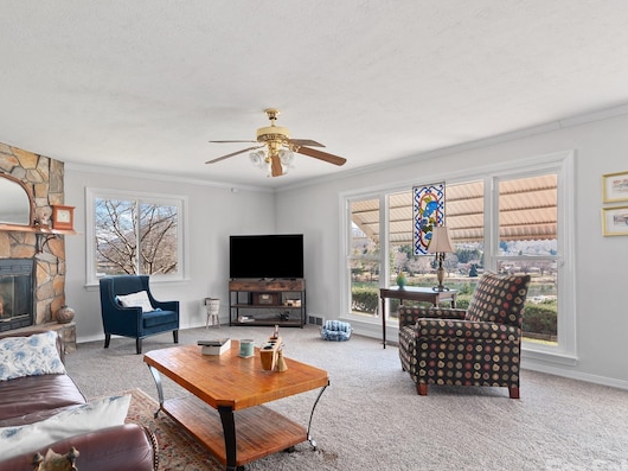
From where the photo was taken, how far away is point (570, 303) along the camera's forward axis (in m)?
3.95

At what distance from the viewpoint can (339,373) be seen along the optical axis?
3970mm

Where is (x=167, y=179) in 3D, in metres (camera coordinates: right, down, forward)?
(-2.21, -0.83, 6.02)

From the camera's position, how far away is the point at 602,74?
117 inches

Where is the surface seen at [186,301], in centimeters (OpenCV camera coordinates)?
(-200, 104, 623)

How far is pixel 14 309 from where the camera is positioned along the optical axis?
435 centimetres

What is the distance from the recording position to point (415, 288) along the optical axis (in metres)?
4.92

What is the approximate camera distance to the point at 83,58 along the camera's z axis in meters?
2.43

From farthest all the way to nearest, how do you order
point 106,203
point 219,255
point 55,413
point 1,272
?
point 219,255, point 106,203, point 1,272, point 55,413

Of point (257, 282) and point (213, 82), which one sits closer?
point (213, 82)

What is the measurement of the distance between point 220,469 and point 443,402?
1.83m

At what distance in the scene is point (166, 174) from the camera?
19.4 ft

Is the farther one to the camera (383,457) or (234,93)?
(234,93)

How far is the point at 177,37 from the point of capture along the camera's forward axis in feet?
7.32

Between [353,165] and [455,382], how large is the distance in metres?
3.21

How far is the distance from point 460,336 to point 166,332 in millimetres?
3800

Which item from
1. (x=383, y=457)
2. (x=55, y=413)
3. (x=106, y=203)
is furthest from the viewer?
(x=106, y=203)

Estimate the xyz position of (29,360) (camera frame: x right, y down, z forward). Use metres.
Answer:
(-1.85, 0.81, 2.52)

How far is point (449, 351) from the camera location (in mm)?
3377

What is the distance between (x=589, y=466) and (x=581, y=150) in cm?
274

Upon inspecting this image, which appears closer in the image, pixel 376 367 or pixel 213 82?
pixel 213 82

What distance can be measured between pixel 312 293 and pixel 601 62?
4.79 m

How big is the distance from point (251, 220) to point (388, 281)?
8.88 feet
